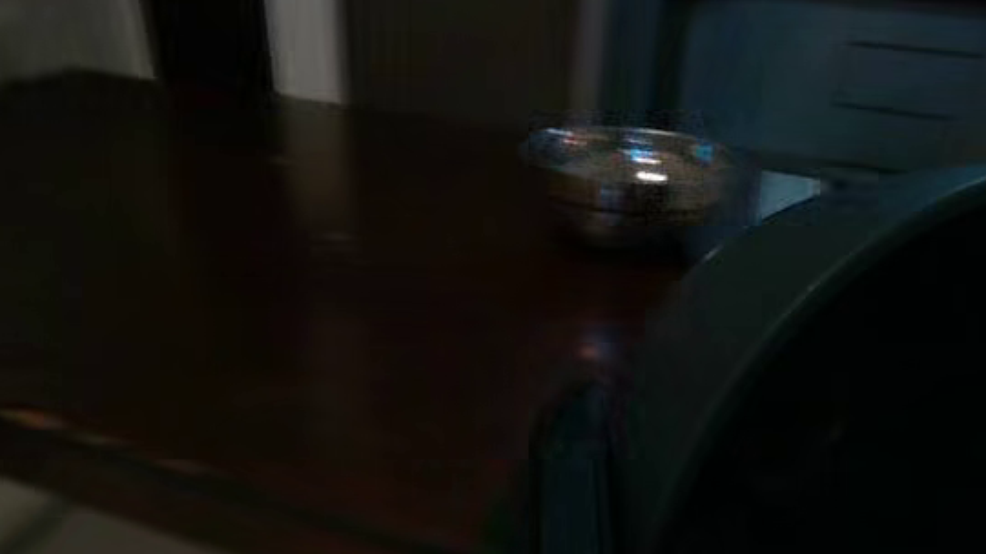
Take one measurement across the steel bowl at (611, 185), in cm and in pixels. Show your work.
Real size ≈ 12.4 cm
Opposite edges: (547, 185), (720, 185)
Apparent size = 720 - 547 = 173 px
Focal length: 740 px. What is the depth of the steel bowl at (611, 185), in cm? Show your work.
Distance = focal length × real size / apparent size = 740 × 12.4 / 173 = 53.0 cm
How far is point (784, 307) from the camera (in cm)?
6.6
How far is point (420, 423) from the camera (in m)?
0.360
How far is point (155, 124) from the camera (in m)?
0.847
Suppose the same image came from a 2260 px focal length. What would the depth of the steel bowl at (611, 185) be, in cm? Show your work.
Distance = focal length × real size / apparent size = 2260 × 12.4 / 173 = 162.0 cm
